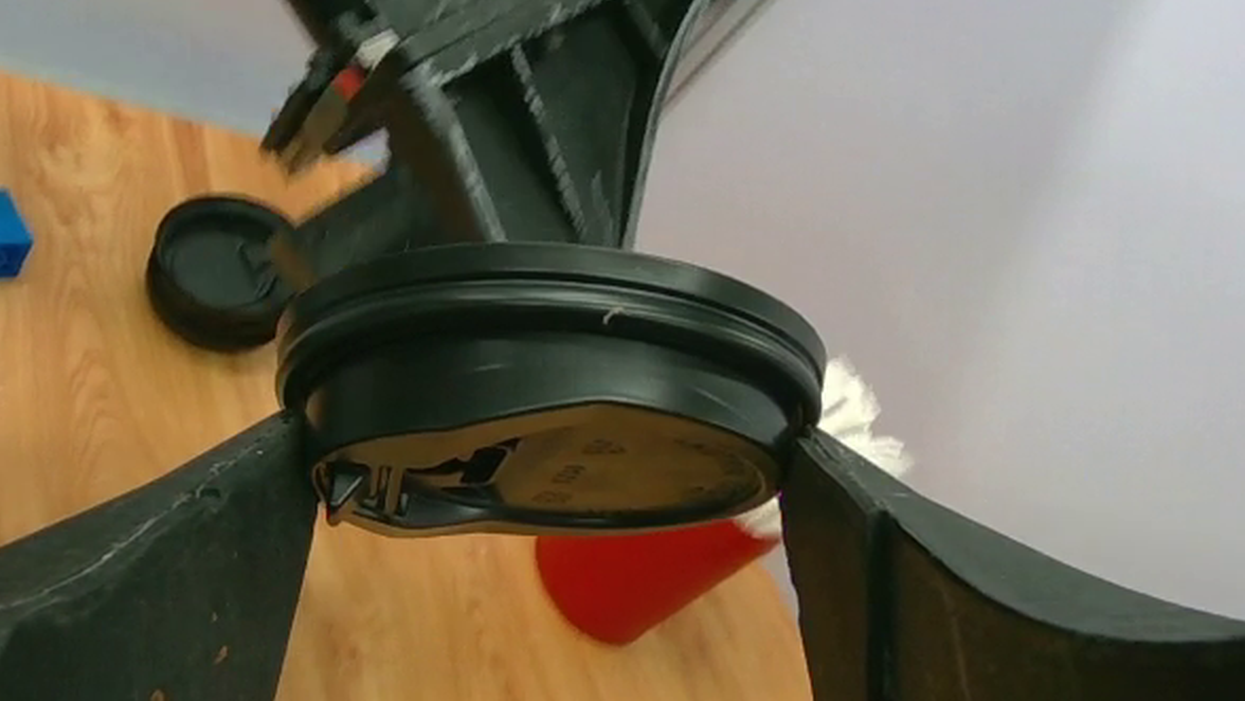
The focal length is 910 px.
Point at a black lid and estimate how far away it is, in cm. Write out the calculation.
Location: (214, 284)
Endpoints: (220, 195), (220, 350)
Size in the image = 350 - 195 = 155 px
Real size: about 9.7 cm
Depth = focal length * real size / size in the image = 910 * 9.7 / 155 = 56.9 cm
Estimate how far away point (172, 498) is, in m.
0.104
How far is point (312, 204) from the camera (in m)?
0.710
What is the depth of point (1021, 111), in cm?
70.0
